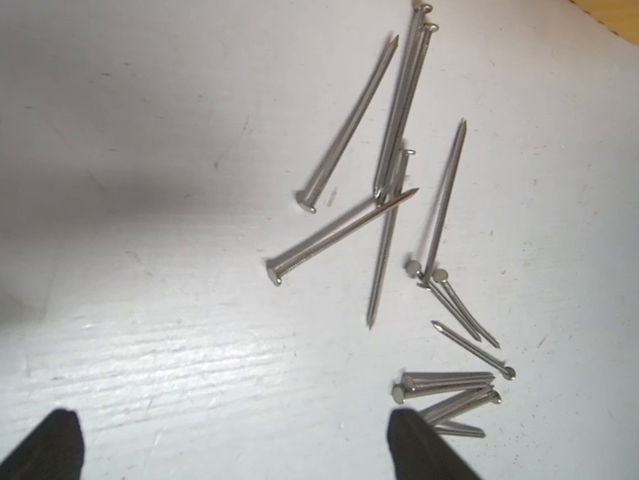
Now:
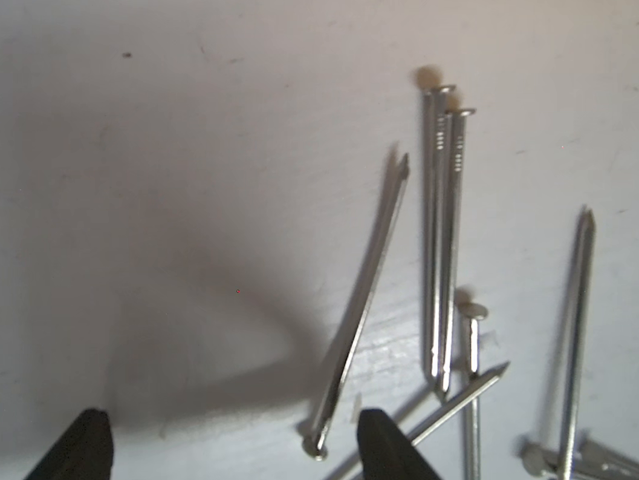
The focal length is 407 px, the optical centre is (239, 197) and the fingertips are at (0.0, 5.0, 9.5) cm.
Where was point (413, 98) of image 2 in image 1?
[407, 10]
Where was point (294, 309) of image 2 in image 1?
[318, 110]
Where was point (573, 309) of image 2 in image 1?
[447, 180]
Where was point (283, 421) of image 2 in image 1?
[288, 188]
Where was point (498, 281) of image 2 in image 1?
[419, 143]
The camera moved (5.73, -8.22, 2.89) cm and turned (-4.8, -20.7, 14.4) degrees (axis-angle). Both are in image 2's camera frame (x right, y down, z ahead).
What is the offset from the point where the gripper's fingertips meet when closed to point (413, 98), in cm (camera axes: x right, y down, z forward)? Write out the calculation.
Match in image 1: (407, 10)
Lens distortion: small
Corrected for the turn = (407, 10) rotated by (4.8, 20.7, -14.4) degrees = (554, -155)
Parallax in y = -155 - 98 = -253 px
Pixels from centre = -155 - 197 = -352 px
Depth = (focal length × move down - pixels from centre × move ahead) / parallax = (407 × (-8.22) - (-352) × 2.89) / (-253) = (-3345.54 - (-1017.28)) / (-253) = -2328.26 / (-253) = 9.2 cm
Right of the camera = (x - centre x) × depth / focal length = (413 - 239) × 9.2 / 407 = 3.9 cm
Down from the camera = (y - centre y) × depth / focal length = (98 - 197) × 9.2 / 407 = -2.2 cm
Offset = (right, down, depth) - fingertips = (3.9, -2.2, 9.2) - (0.0, 5.0, 9.5) = (3.9, -7.2, -0.3) cm
Between the fingers? no
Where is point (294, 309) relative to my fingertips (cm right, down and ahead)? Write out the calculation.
Match in image 1: (318, 110)
Lens distortion: small
Corrected for the turn = (318, 110) rotated by (4.8, 20.7, -14.4) degrees = (458, 18)
Parallax in y = 18 - 309 = -291 px
Pixels from centre = 18 - 197 = -179 px
Depth = (focal length × move down - pixels from centre × move ahead) / parallax = (407 × (-8.22) - (-179) × 2.89) / (-291) = (-3345.54 - (-517.31)) / (-291) = -2828.23 / (-291) = 9.7 cm
Right of the camera ≈ 1.3 cm
Down from the camera ≈ 2.5 cm
Offset = (right, down, depth) - fingertips = (1.3, 2.5, 9.7) - (0.0, 5.0, 9.5) = (1.3, -2.5, 0.2) cm
Between the fingers? no
